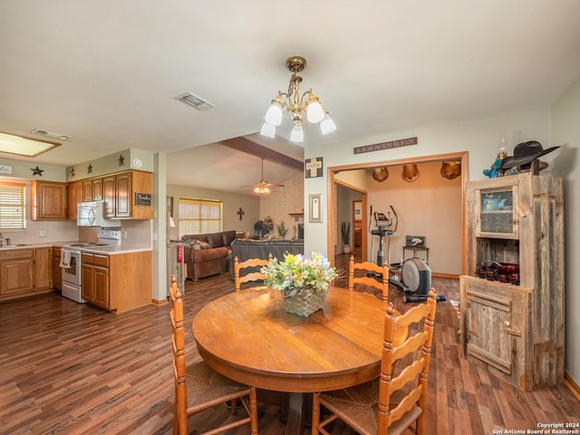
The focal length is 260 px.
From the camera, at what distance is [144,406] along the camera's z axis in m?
1.84

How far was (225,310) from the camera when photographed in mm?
1744

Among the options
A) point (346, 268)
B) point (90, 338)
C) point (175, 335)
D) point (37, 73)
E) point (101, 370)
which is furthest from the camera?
point (346, 268)

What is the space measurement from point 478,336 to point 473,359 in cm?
24

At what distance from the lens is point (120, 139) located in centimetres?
333

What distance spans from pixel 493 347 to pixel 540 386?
361 mm

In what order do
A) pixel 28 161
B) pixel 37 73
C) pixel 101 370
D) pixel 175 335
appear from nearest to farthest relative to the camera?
pixel 175 335
pixel 37 73
pixel 101 370
pixel 28 161

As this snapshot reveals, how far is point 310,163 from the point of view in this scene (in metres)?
3.75

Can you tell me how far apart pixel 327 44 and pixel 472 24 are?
0.76 m

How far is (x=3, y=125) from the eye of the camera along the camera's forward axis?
9.21ft

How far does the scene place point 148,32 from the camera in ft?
4.67

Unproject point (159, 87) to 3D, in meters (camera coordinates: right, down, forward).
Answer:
(-1.01, -1.01, 2.01)

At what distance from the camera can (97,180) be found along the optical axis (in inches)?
174

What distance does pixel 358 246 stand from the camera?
10164 millimetres

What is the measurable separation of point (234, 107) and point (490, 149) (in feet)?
8.48

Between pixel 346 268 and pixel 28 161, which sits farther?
pixel 346 268

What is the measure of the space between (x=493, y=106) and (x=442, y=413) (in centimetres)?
258

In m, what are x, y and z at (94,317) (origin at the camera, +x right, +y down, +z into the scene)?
(-2.64, 1.36, 3.50)

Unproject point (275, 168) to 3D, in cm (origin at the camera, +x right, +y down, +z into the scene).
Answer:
(-45, -157, 821)

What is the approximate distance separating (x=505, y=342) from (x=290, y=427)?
74.1 inches

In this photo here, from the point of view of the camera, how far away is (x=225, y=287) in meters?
4.95

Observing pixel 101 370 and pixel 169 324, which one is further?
pixel 169 324

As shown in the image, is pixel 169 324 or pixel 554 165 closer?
pixel 554 165
